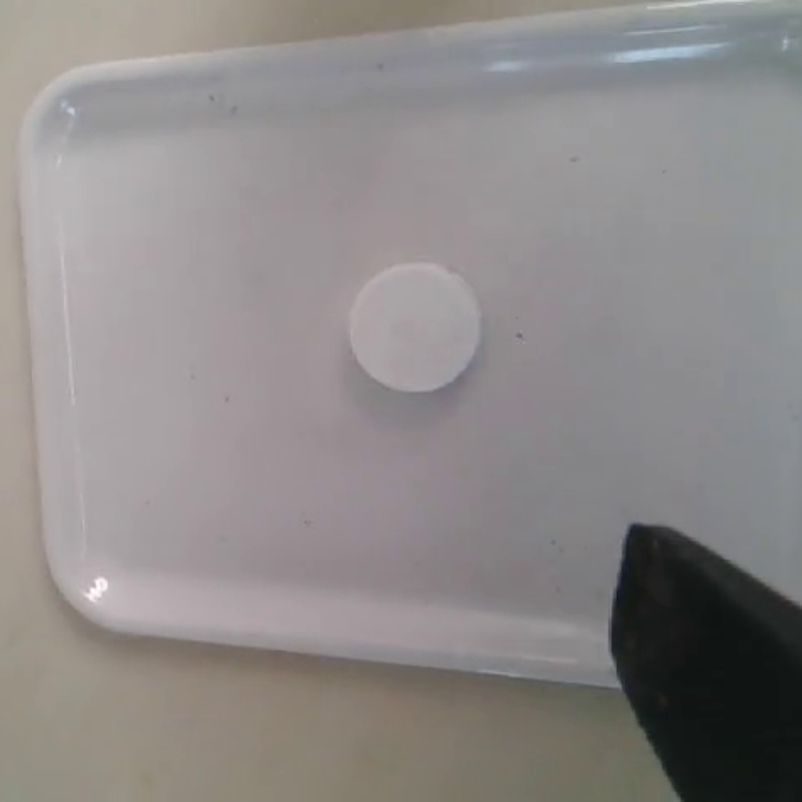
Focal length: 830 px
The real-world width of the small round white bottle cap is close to 1.6 inches.
